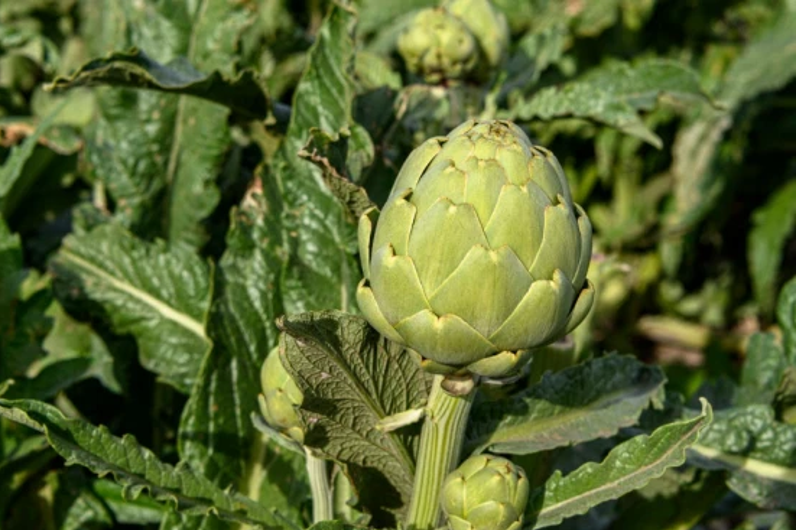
From the viewpoint of this photo, the artichoke stem at column 438, row 452 is 68.2 centimetres away.
From the viewpoint of this photo, the green serrated leaf at column 129, row 464 is 69.8 centimetres away.
From the viewpoint of this photo, the spot at column 262, row 265 is 84.3 centimetres away.
From the viewpoint of this photo, the spot at column 373, row 357 is 68.0 centimetres away.
From the viewpoint of this photo, the spot at column 83, row 269 is 91.2 centimetres away.
